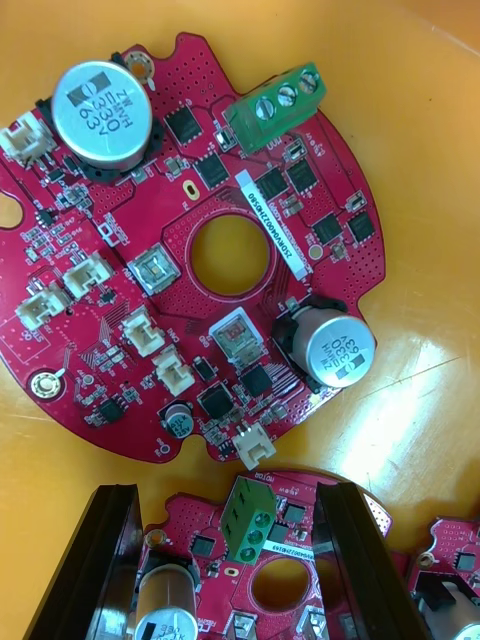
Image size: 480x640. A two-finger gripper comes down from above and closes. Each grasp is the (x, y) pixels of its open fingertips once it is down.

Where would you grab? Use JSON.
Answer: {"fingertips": [[234, 38], [300, 188]]}

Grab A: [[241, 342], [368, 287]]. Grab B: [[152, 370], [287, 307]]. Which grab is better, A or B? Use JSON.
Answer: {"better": "A", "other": "finger_hits_object"}

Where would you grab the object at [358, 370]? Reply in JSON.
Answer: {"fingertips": [[270, 404], [357, 262]]}

